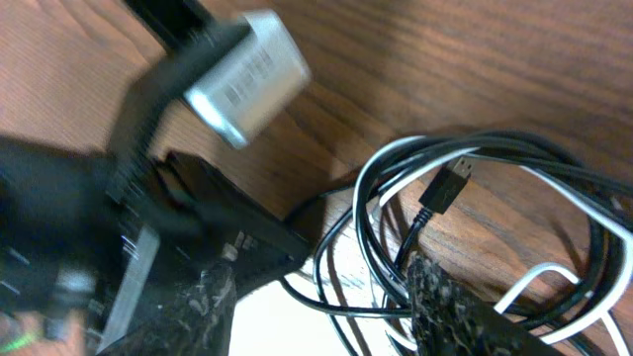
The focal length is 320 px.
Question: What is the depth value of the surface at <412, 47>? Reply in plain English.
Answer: Roughly 6.5 inches.

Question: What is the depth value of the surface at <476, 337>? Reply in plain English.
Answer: Roughly 2.3 inches.

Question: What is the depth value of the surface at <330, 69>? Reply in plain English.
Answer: Roughly 7.1 inches.

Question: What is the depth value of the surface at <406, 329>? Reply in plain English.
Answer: Roughly 6.6 inches.

